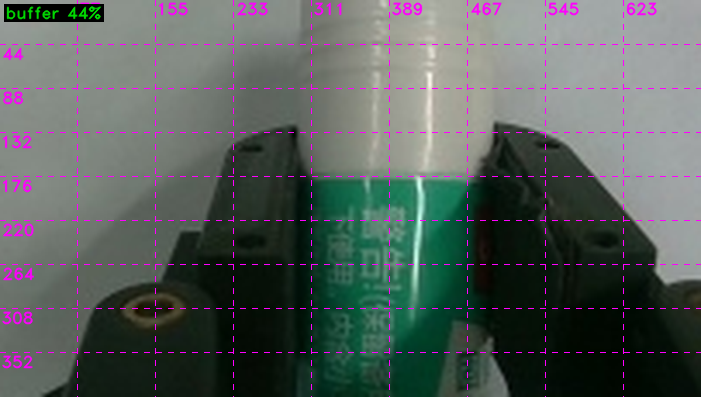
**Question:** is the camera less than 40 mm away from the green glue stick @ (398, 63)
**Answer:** no

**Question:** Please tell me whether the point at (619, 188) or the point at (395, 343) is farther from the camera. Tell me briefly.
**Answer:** The point at (619, 188) is further away.

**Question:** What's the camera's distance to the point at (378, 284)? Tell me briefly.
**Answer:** That's 85 mm.

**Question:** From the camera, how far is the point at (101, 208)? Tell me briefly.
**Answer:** It's 124 mm away.

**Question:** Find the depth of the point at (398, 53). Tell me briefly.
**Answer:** It's about 84 mm away.

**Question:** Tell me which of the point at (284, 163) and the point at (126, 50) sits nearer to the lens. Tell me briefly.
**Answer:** The point at (284, 163) is closer.

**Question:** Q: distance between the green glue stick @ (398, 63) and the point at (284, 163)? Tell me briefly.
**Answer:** Roughly 18 mm in a straight line.

